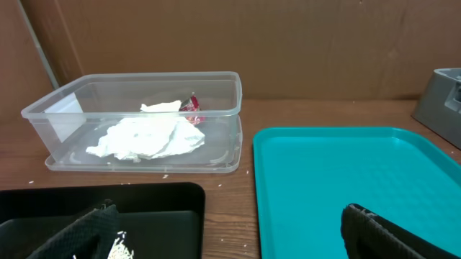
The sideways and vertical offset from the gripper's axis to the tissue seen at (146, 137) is 14.0 cm to the left and 10.9 cm down.
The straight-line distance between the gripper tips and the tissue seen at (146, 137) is 32.3 cm.
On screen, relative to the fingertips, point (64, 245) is lower.
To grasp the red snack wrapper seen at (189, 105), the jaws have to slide left.
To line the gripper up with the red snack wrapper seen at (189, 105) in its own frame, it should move 8.6 cm to the left and 9.3 cm down.
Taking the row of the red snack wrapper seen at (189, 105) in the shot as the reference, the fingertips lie below it.
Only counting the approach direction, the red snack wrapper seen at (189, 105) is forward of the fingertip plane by 38.2 cm.
